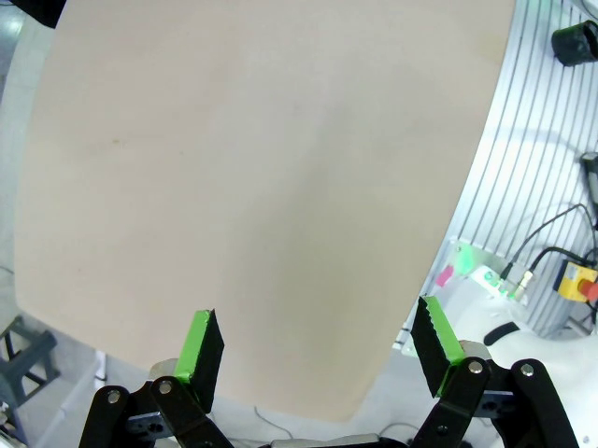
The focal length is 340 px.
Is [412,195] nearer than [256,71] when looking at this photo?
No

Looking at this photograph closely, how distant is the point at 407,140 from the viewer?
0.382 meters

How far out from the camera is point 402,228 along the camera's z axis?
40.9 centimetres

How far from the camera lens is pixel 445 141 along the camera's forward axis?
0.382 metres

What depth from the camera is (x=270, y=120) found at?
376 millimetres

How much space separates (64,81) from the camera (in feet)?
1.164

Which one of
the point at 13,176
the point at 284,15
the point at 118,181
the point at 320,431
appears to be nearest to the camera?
the point at 284,15

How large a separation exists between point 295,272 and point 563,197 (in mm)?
573

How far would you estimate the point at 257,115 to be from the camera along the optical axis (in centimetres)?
37.4

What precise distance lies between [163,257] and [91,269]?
12.3 cm

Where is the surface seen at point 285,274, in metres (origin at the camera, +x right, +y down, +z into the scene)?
(-0.017, 0.058, 0.423)

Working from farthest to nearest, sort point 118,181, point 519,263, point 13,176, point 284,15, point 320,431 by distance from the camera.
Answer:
point 320,431, point 13,176, point 519,263, point 118,181, point 284,15

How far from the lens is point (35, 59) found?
3.665 feet

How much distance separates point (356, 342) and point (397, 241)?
152 millimetres

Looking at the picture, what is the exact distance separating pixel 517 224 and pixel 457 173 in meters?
0.276

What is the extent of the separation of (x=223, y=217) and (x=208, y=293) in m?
0.105

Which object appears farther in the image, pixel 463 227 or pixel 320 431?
pixel 320 431

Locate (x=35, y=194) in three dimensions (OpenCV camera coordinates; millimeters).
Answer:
(-390, -51, 392)

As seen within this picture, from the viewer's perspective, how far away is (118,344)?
452 mm

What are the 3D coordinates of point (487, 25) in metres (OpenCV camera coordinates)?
(0.249, -0.269, 0.341)

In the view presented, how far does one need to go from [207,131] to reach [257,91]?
0.074 metres

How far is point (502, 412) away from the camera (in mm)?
82

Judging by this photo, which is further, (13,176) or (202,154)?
(13,176)
